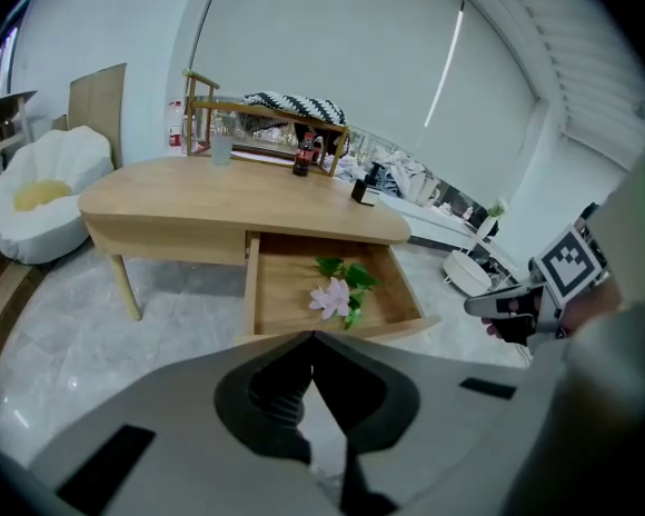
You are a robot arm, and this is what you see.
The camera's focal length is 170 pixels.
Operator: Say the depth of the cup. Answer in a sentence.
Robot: Measured from the camera, the cup is 435 millimeters away.
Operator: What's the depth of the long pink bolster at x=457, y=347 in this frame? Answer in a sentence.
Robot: No long pink bolster in view, so I can't say.
